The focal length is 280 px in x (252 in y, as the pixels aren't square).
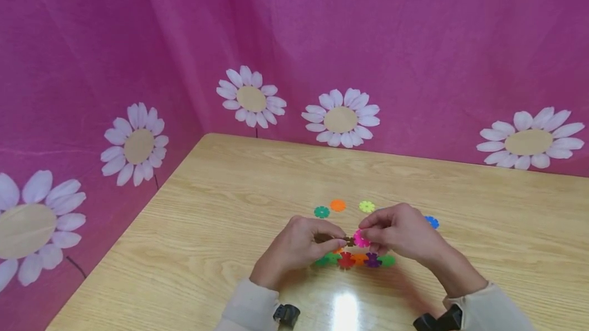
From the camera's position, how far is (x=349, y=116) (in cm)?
66.4

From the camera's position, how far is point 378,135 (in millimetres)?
688

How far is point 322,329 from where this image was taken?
429 mm

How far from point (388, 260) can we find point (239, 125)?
523mm

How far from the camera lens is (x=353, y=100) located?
637 mm

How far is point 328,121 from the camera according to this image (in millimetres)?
683

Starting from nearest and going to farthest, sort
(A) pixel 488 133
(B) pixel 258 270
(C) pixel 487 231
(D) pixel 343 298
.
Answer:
(B) pixel 258 270 < (D) pixel 343 298 < (C) pixel 487 231 < (A) pixel 488 133

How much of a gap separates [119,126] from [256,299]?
38.1 cm

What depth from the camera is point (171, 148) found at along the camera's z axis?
648mm

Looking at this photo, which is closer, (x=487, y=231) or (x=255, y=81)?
(x=487, y=231)

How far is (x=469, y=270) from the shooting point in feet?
1.106

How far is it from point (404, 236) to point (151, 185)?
0.520 metres

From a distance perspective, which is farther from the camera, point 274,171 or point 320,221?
point 274,171

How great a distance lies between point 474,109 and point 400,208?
35.7 centimetres

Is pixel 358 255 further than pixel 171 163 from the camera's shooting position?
No

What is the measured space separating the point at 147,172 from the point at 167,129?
119mm

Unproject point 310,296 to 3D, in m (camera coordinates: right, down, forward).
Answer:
(0.027, 0.241, 0.466)

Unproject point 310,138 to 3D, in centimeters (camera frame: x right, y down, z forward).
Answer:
(4.4, -8.0, 75.1)

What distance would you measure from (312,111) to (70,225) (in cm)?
52.1

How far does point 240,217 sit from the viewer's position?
0.587m

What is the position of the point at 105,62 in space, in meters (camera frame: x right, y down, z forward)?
(-0.285, -0.172, 0.409)

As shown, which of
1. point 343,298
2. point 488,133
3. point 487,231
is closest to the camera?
point 343,298

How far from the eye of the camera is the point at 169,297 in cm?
46.8
